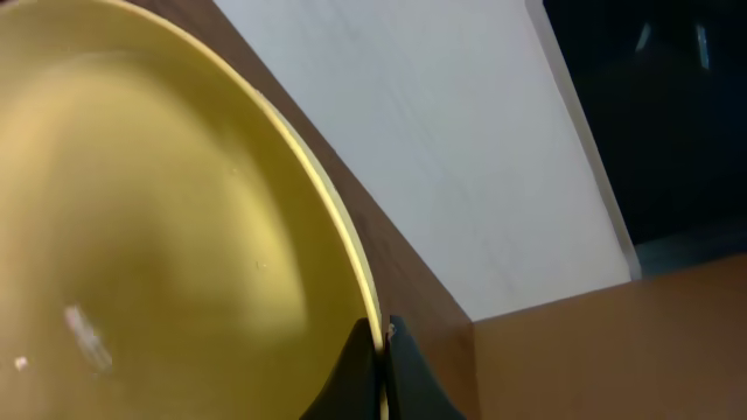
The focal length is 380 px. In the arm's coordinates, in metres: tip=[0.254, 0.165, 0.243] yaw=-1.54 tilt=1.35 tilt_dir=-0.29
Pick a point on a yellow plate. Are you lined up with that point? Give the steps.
Yellow plate: pixel (188, 293)
Going straight down, the gripper lands at: (183, 400)
Error right in the picture: about -0.018 m
Error up in the picture: about 0.028 m
Picture right, in the arm's axes = (cos(yaw), sin(yaw)) = (cos(-1.54), sin(-1.54)) = (0.031, -1.000)
Picture up, in the arm's axes = (-sin(yaw), cos(yaw)) = (1.000, 0.031)
Move = error right * picture right + error up * picture up = -0.018 * (0.031, -1.000) + 0.028 * (1.000, 0.031) = (0.027, 0.019) m
Goal = tip + move = (0.254, 0.165) + (0.027, 0.019) = (0.281, 0.184) m
Length of the move = sqrt(0.027^2 + 0.019^2) = 0.033 m
Lined up (within 0.02 m)? 0.033 >= 0.02, so no
